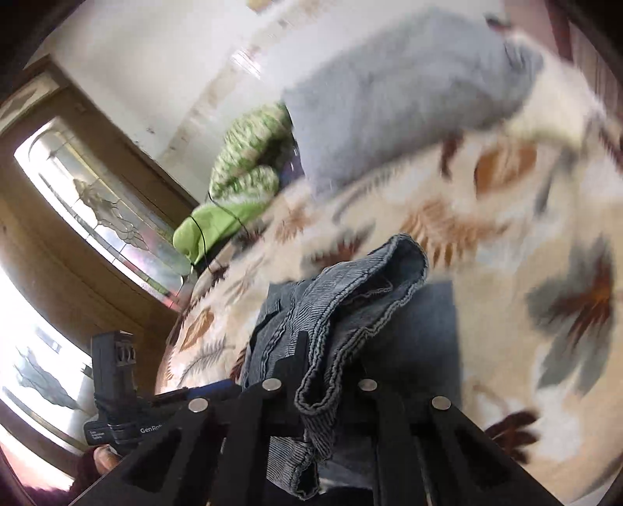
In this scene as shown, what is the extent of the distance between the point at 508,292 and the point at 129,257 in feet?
4.244

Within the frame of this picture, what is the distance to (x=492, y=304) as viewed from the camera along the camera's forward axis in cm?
17.7

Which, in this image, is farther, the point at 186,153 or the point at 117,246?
the point at 186,153

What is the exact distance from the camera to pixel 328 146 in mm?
478

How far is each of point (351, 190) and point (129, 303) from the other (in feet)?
3.405

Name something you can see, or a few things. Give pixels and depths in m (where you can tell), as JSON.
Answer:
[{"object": "wooden glass-panelled door", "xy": [90, 202]}, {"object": "pants", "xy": [351, 300], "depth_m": 0.124}]

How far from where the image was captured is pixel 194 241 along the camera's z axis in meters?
0.736

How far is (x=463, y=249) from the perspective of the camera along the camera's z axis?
233 millimetres

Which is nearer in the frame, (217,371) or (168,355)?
(217,371)

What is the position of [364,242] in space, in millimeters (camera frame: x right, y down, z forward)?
(77, -50, 368)

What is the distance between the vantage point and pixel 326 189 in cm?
54.7

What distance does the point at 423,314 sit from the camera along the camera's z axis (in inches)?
8.41

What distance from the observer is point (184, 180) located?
116.1 cm

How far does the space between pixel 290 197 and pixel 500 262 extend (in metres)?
0.592

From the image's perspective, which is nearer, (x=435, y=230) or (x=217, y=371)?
(x=435, y=230)

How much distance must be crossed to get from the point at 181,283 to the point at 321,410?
4.050 ft

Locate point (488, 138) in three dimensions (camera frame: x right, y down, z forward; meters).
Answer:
(0.326, -0.256, 0.307)

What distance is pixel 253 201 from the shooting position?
0.678 m
